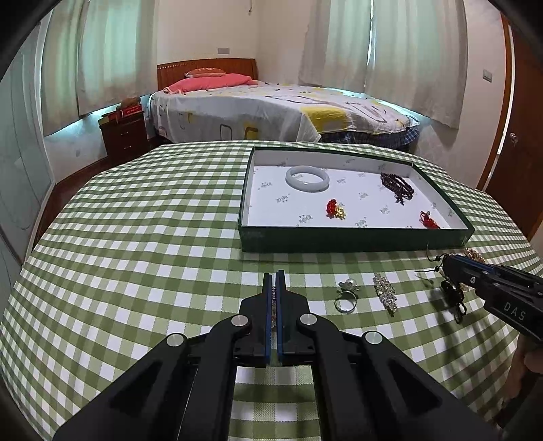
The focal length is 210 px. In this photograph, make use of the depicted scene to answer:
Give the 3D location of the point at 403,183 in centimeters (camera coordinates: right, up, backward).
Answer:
(24.1, 8.2, -33.1)

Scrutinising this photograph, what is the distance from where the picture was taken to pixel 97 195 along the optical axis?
28.4cm

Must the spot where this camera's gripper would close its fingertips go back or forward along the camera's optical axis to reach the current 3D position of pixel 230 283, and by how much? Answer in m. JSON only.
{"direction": "forward", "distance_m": 0.047}

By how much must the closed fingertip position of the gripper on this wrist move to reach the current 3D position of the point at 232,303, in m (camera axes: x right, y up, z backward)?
(-0.035, -0.028, -0.032)

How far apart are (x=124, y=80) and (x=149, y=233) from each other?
2.27m

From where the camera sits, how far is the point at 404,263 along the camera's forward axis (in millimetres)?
199

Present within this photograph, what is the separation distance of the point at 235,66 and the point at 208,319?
2904 mm

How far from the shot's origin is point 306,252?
0.21 m

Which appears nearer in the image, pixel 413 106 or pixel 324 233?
pixel 324 233

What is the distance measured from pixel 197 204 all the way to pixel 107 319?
0.18 metres

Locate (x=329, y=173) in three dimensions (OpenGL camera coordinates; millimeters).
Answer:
(95, 92, -343)

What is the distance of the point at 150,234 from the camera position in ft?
0.71

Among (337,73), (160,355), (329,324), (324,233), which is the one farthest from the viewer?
(337,73)

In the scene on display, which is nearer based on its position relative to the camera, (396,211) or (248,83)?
(396,211)

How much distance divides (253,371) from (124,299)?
135 mm

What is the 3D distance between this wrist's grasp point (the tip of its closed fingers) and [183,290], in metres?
0.09

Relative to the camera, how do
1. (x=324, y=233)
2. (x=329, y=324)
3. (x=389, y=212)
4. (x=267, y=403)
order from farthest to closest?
(x=389, y=212)
(x=324, y=233)
(x=267, y=403)
(x=329, y=324)

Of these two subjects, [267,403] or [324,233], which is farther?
[324,233]

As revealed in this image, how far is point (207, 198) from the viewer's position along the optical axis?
0.906ft

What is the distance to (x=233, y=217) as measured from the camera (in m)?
0.25

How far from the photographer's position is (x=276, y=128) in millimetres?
609

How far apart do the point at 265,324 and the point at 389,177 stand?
359mm

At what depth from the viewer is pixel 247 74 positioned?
222.4 centimetres

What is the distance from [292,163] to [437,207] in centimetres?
27.8

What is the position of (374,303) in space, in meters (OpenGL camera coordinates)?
(0.090, -0.069, -0.165)

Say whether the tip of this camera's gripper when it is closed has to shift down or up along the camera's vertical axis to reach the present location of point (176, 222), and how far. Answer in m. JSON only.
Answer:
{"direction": "up", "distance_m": 0.041}

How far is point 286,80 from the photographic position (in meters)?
2.06
